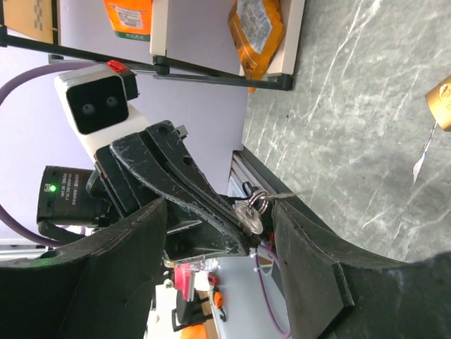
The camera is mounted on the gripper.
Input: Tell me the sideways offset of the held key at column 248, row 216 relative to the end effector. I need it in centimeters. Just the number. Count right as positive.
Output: 1.5
